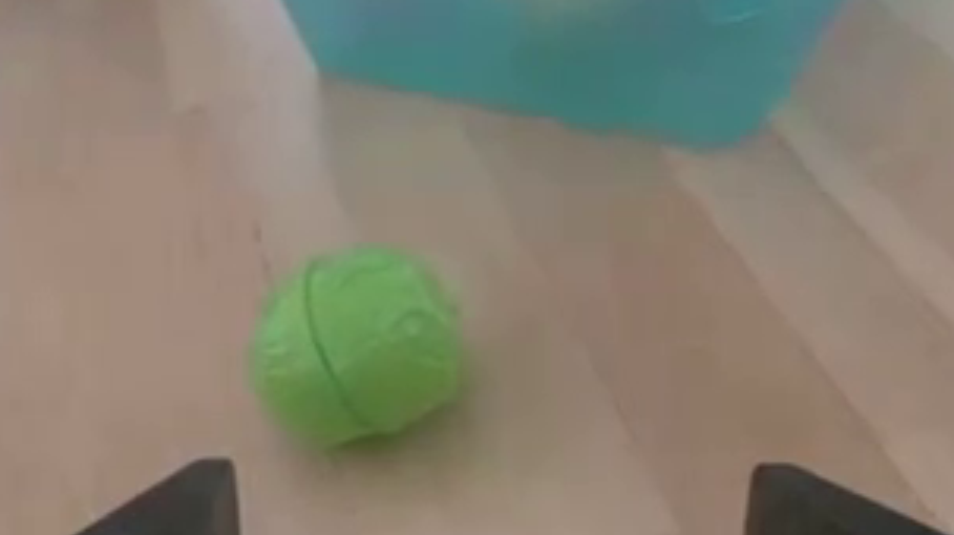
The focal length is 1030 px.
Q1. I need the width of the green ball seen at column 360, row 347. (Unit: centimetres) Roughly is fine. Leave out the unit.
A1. 5

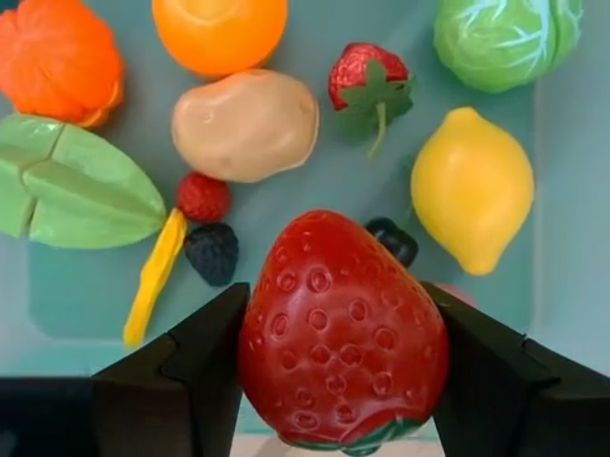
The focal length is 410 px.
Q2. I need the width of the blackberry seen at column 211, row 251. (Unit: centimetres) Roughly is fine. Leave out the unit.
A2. 2

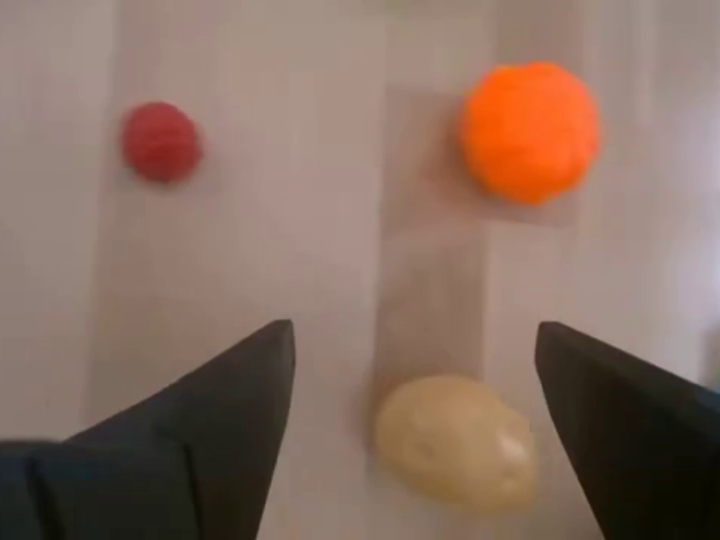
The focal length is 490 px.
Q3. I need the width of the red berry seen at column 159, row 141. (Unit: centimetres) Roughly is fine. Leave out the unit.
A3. 2

